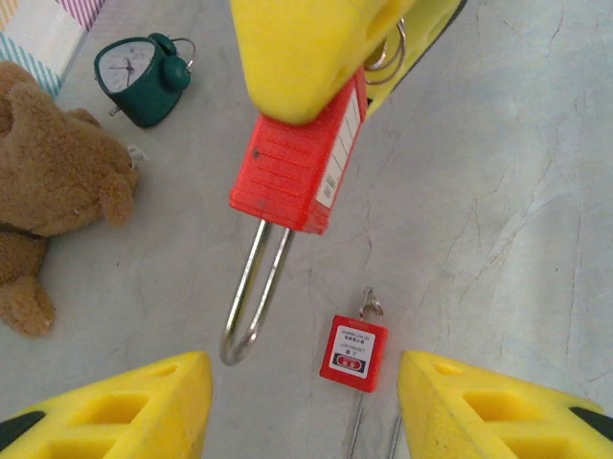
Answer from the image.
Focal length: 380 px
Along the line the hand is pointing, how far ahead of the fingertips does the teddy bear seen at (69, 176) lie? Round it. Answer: I'd say 25 cm.
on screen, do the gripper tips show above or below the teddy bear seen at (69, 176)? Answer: In the camera image, the gripper tips are below the teddy bear seen at (69, 176).
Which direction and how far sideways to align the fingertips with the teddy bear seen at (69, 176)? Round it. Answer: For the teddy bear seen at (69, 176): 20 cm to the left.
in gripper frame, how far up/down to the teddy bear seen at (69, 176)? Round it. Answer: The gripper's vertical error to the teddy bear seen at (69, 176), expressed in its own frame, is 3 cm down.
